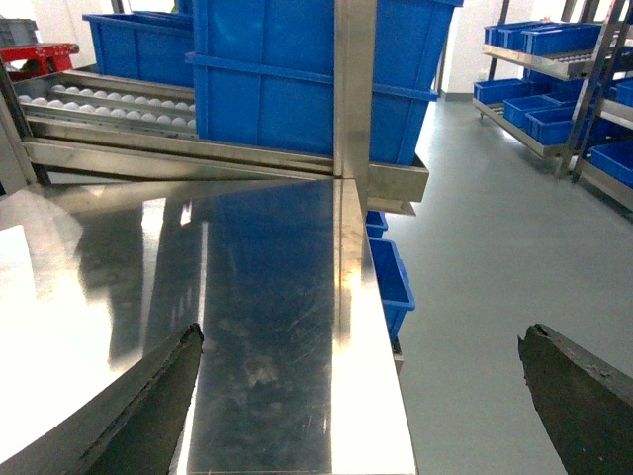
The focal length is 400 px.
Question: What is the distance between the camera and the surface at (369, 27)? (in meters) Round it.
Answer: 0.62 m

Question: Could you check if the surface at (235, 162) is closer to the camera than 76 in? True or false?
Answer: true

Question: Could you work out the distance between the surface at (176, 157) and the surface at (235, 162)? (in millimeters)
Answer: 112 mm

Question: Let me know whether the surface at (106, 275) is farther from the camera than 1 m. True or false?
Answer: false

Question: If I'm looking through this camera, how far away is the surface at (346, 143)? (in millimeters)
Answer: 714 mm

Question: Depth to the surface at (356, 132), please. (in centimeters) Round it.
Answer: 70 cm

